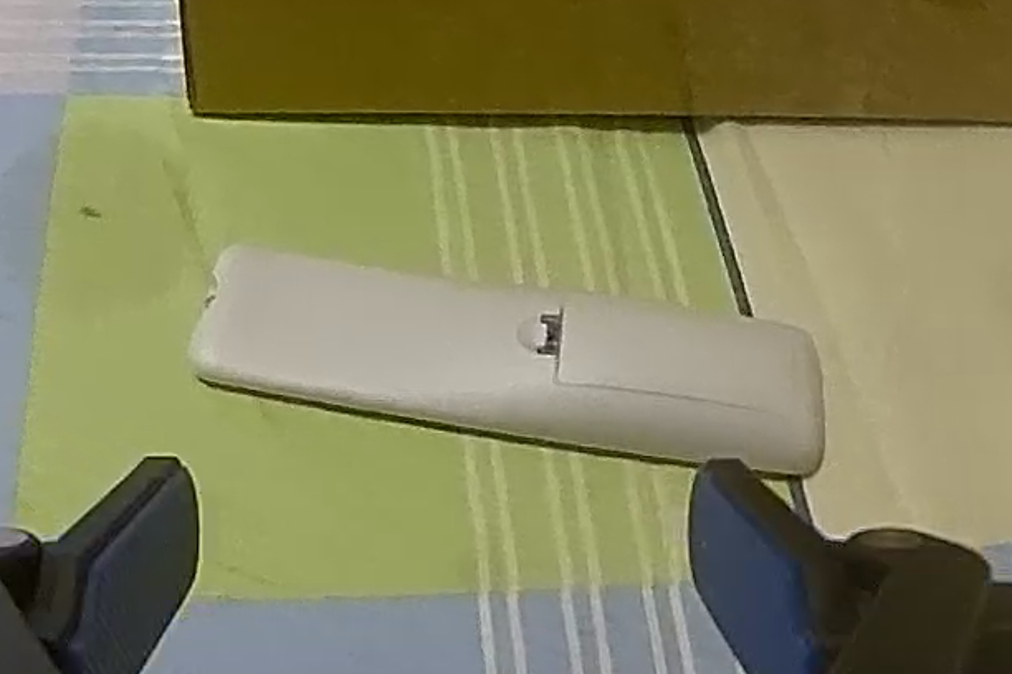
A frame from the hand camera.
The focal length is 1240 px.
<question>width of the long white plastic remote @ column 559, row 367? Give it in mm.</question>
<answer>~35 mm</answer>
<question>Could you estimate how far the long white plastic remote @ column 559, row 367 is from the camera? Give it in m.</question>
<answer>~0.274 m</answer>
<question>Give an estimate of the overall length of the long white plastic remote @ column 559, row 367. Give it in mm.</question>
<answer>~145 mm</answer>
